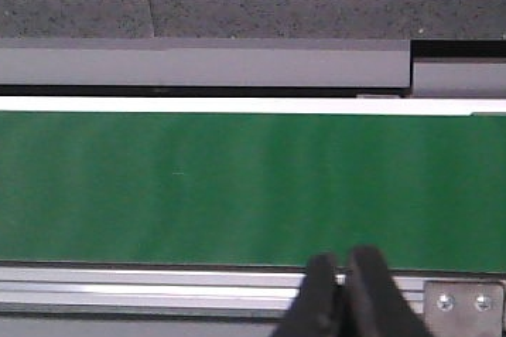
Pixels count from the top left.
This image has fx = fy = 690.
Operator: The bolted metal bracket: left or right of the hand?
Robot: right
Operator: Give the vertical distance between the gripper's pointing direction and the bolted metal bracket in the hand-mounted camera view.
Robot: down by 11.1 cm
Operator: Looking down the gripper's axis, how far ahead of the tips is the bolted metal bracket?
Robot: 15.0 cm
